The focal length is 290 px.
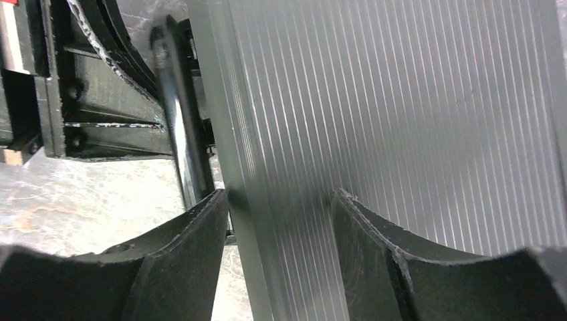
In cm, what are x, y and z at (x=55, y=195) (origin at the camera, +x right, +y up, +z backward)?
(-18.7, -2.8, -23.6)

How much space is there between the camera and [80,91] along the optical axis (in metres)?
0.154

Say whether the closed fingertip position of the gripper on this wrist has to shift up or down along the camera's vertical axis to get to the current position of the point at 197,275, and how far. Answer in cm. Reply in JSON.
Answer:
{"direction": "down", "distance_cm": 2.1}

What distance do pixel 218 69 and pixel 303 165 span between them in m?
0.065

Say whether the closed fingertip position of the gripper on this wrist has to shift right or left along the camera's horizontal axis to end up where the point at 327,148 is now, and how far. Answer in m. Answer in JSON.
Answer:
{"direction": "right", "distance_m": 0.025}

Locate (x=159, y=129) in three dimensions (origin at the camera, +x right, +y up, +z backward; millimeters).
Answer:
(-75, 20, -177)

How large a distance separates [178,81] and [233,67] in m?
0.032

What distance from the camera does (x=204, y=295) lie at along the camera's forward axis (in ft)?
0.338

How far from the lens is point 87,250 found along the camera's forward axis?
0.784 feet

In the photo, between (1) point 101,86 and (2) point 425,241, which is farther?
(1) point 101,86

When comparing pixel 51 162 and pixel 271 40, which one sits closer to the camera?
pixel 271 40

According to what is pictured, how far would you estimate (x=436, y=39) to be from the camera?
0.505ft

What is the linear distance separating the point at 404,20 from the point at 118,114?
0.167 meters

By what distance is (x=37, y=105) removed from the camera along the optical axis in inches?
5.79

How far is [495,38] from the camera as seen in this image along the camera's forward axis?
0.156 meters

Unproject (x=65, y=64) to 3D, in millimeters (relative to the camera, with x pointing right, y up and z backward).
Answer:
(-105, 47, -139)

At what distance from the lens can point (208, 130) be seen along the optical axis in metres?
0.177

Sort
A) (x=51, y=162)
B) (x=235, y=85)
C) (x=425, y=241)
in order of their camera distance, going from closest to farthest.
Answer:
(x=425, y=241) < (x=235, y=85) < (x=51, y=162)

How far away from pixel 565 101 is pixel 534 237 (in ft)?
0.254

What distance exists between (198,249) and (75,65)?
12.2cm

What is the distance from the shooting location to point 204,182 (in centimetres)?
14.7

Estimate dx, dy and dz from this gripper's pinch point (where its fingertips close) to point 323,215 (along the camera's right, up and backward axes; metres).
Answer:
(0.024, -0.011, -0.003)

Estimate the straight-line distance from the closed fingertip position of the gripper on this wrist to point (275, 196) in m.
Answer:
0.002

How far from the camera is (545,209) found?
0.162 m

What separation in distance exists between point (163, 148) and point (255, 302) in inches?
4.28

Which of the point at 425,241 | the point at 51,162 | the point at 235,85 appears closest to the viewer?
the point at 425,241

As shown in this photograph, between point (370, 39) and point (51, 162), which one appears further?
point (51, 162)
